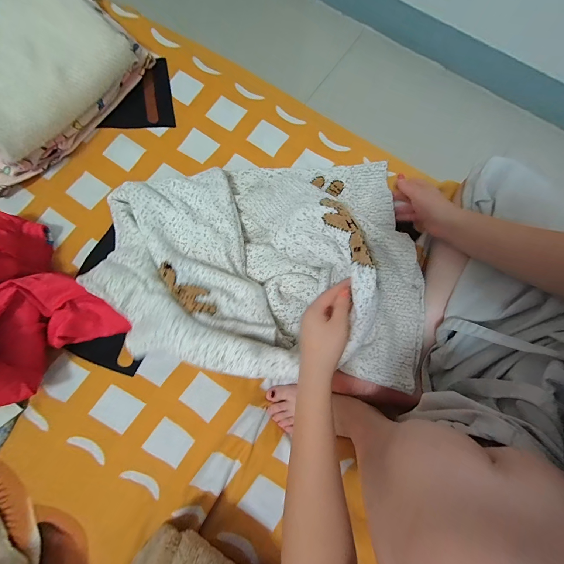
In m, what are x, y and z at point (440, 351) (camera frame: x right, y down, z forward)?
(0.259, 0.114, 0.455)

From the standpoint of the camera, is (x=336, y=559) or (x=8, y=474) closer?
(x=336, y=559)

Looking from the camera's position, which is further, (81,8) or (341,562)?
(81,8)

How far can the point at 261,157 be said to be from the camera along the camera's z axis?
22.20 inches

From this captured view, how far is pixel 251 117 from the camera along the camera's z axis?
0.574 m

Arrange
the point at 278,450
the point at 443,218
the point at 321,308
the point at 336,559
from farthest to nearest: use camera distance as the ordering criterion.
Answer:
the point at 278,450, the point at 443,218, the point at 321,308, the point at 336,559

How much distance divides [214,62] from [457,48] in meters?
1.078

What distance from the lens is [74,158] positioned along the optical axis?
21.54 inches

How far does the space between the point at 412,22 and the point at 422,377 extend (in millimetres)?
1379

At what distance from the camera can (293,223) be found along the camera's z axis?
43.2 centimetres

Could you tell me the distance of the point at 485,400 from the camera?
366mm

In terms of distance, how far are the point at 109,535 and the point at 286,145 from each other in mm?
728

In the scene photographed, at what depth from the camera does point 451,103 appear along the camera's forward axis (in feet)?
4.258

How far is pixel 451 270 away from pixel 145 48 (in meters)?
0.757

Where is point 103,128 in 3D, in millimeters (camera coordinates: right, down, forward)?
(-360, -311, 562)

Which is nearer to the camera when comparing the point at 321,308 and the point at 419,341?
the point at 321,308

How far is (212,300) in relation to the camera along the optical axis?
42.5 centimetres

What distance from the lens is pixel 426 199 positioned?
42.4cm

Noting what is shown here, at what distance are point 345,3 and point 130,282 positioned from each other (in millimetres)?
1460

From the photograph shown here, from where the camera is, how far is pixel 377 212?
0.515 metres

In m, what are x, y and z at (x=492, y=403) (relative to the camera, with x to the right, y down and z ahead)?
(0.266, 0.153, 0.350)

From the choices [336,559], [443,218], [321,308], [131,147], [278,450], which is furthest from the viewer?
[131,147]

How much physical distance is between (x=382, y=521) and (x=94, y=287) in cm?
43.7
